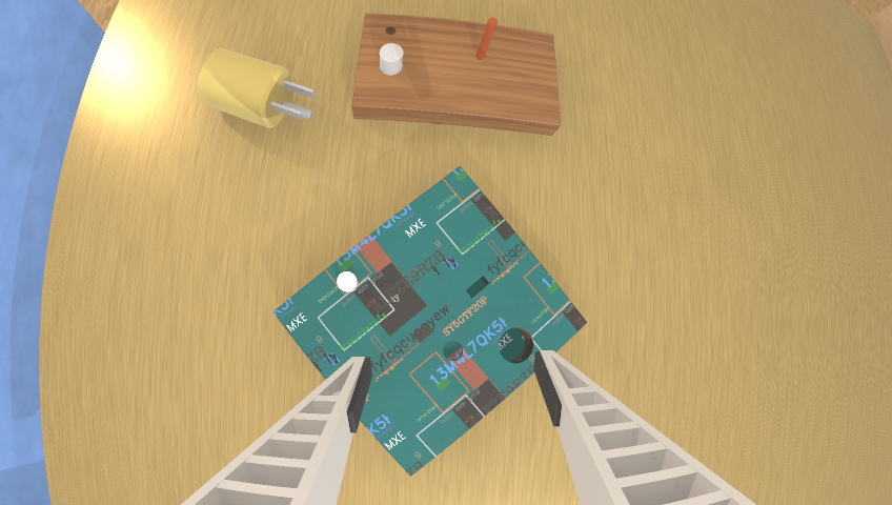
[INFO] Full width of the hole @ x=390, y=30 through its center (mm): 6
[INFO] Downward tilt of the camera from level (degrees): 79
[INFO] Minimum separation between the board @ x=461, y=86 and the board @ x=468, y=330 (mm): 29
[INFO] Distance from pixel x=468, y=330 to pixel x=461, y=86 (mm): 120
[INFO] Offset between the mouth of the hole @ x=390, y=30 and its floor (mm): 6
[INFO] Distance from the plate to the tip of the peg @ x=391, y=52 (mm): 12
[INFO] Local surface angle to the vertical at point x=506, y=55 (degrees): 90
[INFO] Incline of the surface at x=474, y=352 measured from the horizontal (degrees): 0
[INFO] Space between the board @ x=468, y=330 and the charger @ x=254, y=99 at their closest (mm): 65
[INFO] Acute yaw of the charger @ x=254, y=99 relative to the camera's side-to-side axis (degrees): 21
